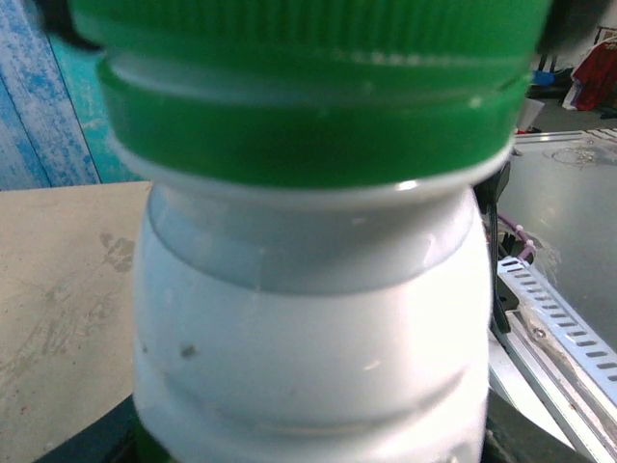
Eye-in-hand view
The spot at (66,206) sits 52 cm from the camera.
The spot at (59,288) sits 38 cm from the camera.
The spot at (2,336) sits 33 cm from the camera.
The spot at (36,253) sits 43 cm from the camera.
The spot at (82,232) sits 46 cm from the camera.
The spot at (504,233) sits 45 cm from the camera.
